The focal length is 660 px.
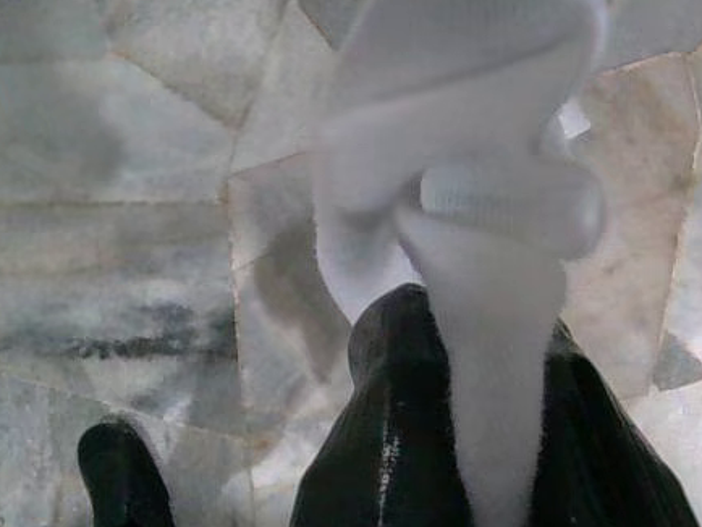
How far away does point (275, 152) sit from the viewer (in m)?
0.695

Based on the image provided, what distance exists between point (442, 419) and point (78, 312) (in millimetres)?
711

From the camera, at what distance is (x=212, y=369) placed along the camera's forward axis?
0.676 meters

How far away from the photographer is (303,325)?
0.667 meters

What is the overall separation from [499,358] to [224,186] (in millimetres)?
657

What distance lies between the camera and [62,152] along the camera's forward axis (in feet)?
2.410

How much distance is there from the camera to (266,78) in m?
0.706

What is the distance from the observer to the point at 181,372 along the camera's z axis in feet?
2.236

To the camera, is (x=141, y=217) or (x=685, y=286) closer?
(x=685, y=286)

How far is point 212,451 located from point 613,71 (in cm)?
55.2

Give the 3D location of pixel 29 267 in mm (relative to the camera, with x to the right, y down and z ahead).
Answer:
(-336, 6, 724)

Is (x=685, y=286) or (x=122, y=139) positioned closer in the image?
(x=685, y=286)

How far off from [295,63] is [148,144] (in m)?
0.177

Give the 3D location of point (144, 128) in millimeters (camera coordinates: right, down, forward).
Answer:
(-215, -141, 723)

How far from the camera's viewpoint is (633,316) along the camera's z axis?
24.10 inches

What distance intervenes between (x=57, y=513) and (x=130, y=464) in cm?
11.1

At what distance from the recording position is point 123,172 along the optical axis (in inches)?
28.35

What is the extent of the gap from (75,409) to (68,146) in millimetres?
278

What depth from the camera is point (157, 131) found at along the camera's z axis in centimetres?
72.0

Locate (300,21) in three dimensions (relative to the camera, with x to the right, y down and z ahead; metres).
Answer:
(-0.051, -0.251, 0.707)

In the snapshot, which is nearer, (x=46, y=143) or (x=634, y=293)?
(x=634, y=293)
